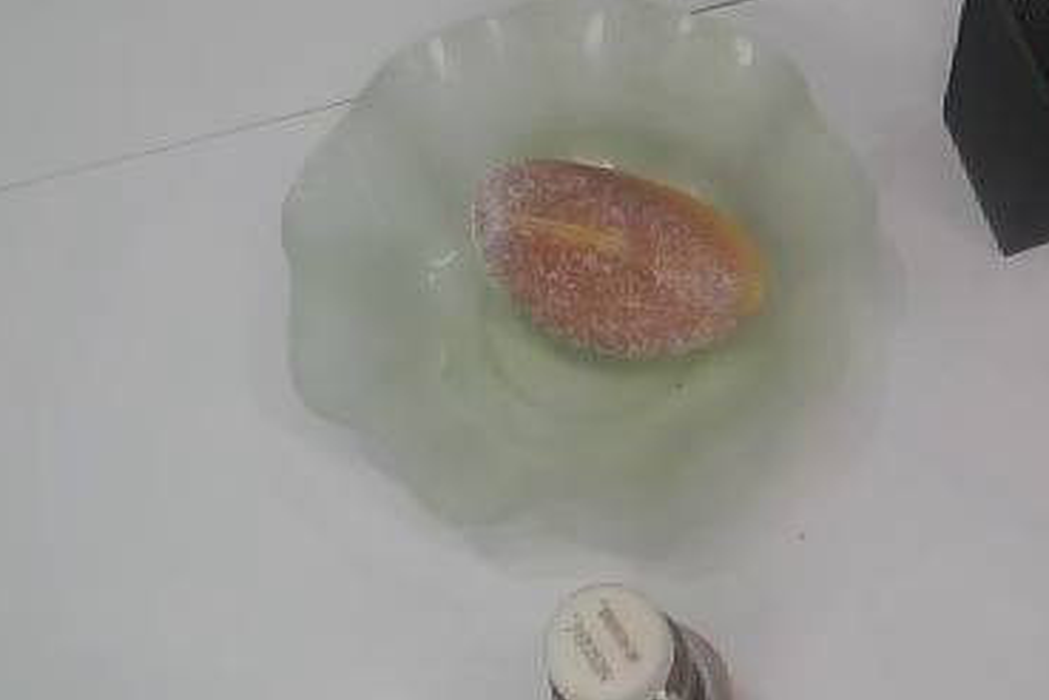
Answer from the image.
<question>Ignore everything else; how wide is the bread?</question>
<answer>2.6 inches</answer>
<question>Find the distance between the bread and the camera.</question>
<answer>19.6 inches</answer>
